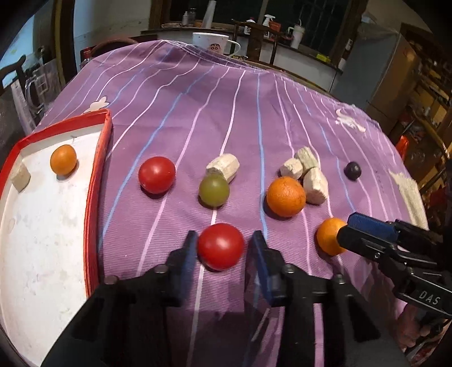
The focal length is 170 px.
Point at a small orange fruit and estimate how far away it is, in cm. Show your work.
Pixel: (286, 196)
Edge pixels: (271, 182), (300, 211)
Apparent span = √((300 − 271)² + (211 − 182)²) = 41 px
Physical span ≈ 3.5 cm
Depth = focal length × physical span / apparent span = 170 × 3.5 / 41 = 14.5 cm
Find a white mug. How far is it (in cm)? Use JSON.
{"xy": [215, 42], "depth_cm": 33.4}
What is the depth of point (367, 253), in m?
0.09
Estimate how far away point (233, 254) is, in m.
0.10
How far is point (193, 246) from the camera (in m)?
0.10
